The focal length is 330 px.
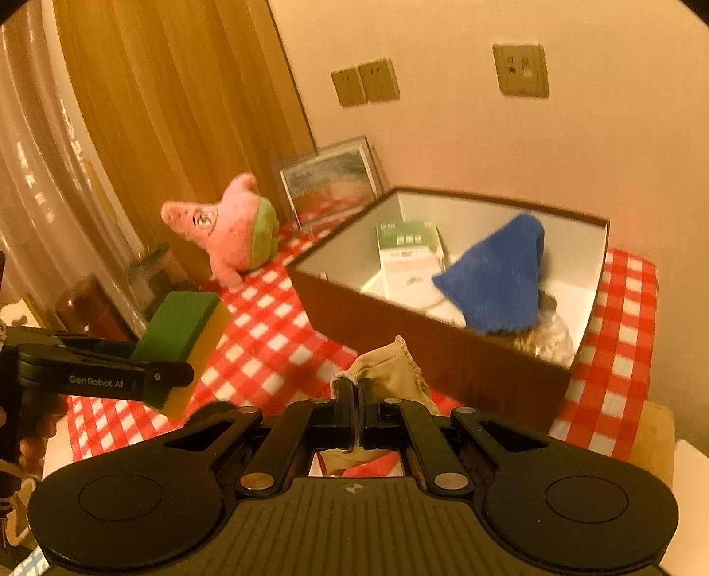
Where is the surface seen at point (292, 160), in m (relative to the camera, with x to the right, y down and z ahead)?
(-0.131, -0.315, 0.658)

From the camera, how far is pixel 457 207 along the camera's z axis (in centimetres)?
45.7

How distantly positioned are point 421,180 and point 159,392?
0.630 metres

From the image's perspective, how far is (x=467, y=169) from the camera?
0.562 meters

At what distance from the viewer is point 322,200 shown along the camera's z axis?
27.29 inches

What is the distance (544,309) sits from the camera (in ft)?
1.207

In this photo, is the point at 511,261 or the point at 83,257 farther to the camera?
the point at 83,257

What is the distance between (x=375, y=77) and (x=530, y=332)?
56.0cm

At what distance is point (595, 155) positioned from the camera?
368mm

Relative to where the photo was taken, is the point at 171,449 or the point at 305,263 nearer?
the point at 171,449

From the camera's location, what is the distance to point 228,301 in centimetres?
61.0

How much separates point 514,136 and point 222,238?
562 millimetres

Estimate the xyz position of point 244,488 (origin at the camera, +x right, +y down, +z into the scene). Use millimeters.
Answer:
(-21, 35, 54)

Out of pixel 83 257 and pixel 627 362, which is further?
pixel 83 257

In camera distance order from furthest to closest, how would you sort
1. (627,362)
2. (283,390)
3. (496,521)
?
(283,390) > (627,362) > (496,521)

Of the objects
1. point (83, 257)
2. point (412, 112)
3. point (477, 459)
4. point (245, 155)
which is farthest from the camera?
point (83, 257)

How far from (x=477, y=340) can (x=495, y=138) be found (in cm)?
42.3

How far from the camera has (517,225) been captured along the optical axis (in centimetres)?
34.0

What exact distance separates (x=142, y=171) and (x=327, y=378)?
0.544 m

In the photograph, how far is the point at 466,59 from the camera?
0.412 meters

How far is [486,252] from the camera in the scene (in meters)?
0.375

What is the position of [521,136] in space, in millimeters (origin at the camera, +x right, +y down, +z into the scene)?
(279, -282, 444)

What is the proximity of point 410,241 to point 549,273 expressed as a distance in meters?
0.216
